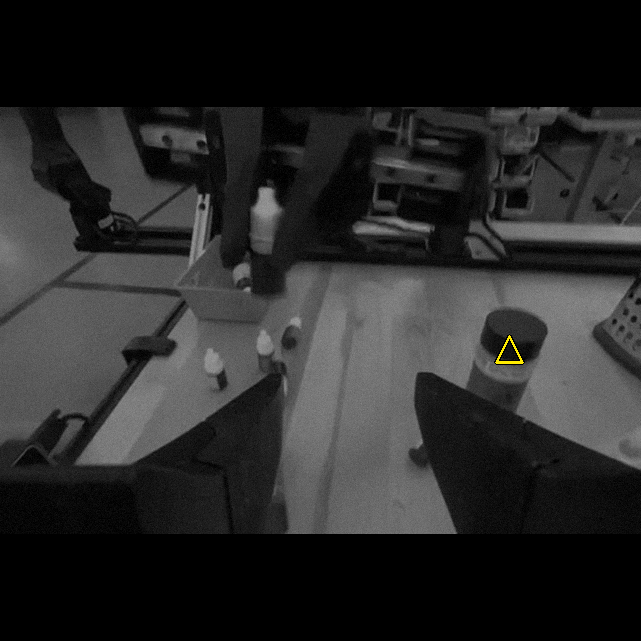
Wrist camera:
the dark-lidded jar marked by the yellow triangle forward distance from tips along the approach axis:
16.9 centimetres
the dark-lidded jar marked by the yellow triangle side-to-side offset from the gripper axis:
13.9 centimetres to the right
